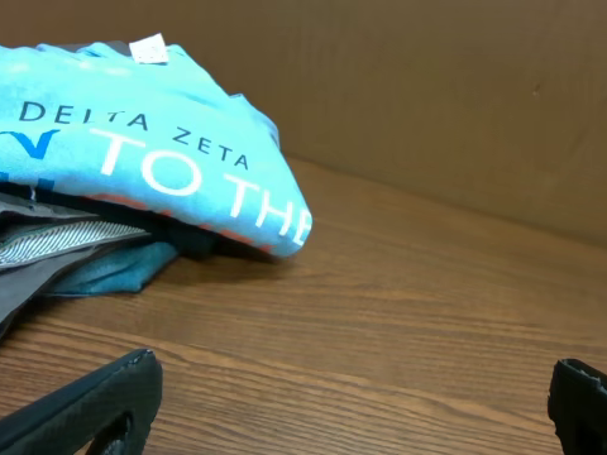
Does the end effector have to travel left to line up with the white tag?
[a] No [b] Yes
[b] Yes
Would the hand remain short of the white tag following a 10cm forward move along its axis?
[a] Yes [b] No
[a] Yes
